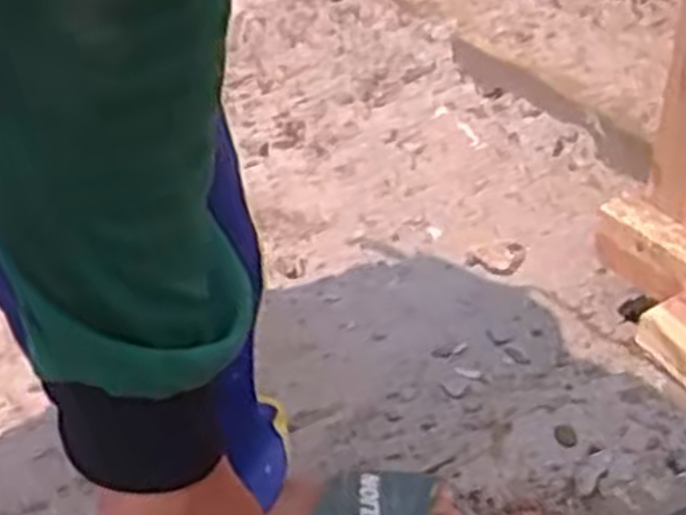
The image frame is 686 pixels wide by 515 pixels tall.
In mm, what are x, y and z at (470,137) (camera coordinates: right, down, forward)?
(148, -138, 1271)

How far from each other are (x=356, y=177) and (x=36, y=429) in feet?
1.728

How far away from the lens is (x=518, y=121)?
51.06 inches

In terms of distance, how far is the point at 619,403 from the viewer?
33.37 inches

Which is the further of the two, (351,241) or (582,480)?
(351,241)

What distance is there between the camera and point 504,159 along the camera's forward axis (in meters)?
1.232

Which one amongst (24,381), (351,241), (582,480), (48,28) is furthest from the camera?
(351,241)

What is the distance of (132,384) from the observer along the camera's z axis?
1.273ft

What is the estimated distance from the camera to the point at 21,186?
363 millimetres

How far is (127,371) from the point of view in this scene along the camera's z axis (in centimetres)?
38.5

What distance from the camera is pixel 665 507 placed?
0.767m

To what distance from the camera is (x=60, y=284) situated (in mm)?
378

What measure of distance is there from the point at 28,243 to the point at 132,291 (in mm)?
38

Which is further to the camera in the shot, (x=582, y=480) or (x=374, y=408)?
(x=374, y=408)

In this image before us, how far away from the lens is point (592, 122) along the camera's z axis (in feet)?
4.041

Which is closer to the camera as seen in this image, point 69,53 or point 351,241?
point 69,53

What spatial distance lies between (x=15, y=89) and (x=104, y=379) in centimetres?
10.8

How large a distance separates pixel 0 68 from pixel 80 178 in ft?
0.126

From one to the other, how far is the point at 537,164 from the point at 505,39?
0.249 m

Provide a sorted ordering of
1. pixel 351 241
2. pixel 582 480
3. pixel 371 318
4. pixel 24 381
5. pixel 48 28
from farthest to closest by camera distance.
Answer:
pixel 351 241
pixel 371 318
pixel 24 381
pixel 582 480
pixel 48 28

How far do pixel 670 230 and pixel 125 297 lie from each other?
63.8 centimetres

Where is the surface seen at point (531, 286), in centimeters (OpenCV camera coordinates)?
(18.9, 2.9, 108.8)

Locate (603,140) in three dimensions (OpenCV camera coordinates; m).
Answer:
(0.291, -0.131, 1.219)
